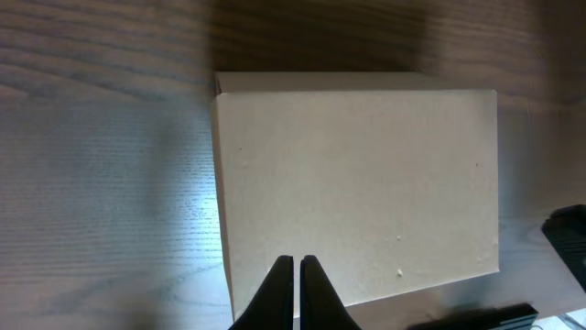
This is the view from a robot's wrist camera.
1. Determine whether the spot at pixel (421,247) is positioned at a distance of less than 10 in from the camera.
Yep.
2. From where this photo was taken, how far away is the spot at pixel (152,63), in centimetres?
23.3 cm or so.
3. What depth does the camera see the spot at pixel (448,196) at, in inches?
Around 8.0 in.
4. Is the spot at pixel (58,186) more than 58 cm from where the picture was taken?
Nope.
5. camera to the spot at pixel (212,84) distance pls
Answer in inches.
It's about 9.9 in away.
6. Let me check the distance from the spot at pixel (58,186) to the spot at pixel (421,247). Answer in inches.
Estimated: 11.7 in.
